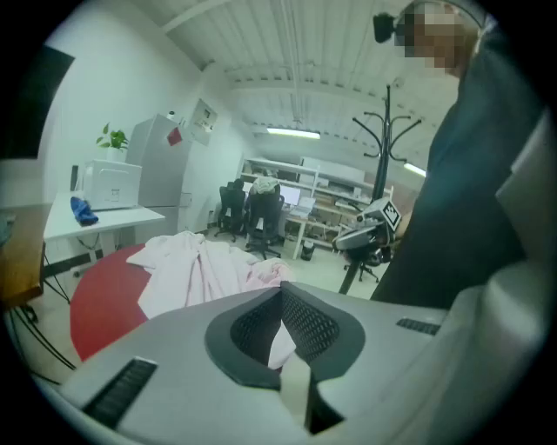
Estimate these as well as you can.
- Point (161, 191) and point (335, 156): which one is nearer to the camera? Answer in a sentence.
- It looks like point (161, 191) is nearer.
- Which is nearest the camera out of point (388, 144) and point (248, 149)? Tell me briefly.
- Closer: point (388, 144)
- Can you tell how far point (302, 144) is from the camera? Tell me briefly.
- Around 3.21 m.
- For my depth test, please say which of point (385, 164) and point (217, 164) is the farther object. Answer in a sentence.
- Point (217, 164) is more distant.
